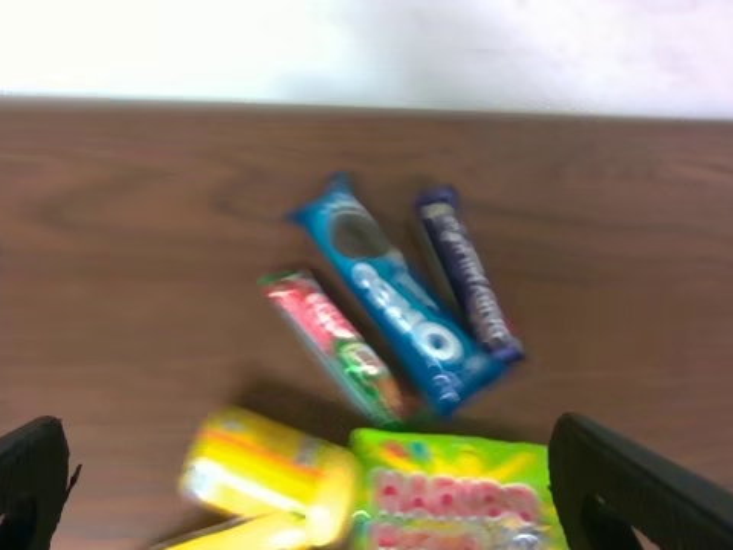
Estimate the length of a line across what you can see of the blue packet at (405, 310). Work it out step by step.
True size: about 16.8 cm
Edge pixels: (314, 200), (474, 393)
Size in the image = sqrt((474 - 314)^2 + (393 - 200)^2) = 251 px
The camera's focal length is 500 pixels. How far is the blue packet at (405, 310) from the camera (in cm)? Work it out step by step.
Depth = focal length * true size / size in the image = 500 * 16.8 / 251 = 33.5 cm
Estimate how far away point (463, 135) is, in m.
0.43
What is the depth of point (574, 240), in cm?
39.7
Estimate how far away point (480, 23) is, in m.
0.37
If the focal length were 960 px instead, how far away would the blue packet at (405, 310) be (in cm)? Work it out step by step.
Depth = focal length * true size / size in the image = 960 * 16.8 / 251 = 64.3 cm
